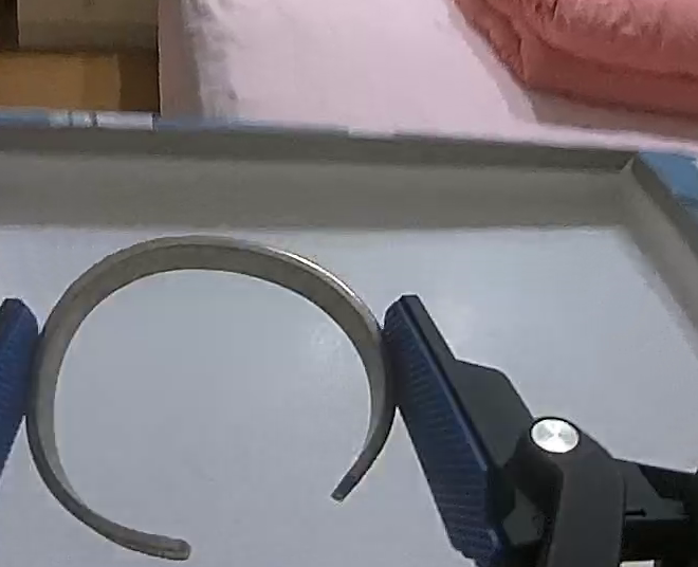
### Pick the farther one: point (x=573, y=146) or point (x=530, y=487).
Point (x=573, y=146).

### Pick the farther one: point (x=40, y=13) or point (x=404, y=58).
Point (x=40, y=13).

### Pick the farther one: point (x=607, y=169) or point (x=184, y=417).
Point (x=607, y=169).

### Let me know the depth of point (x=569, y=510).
Approximately 7.0 centimetres.

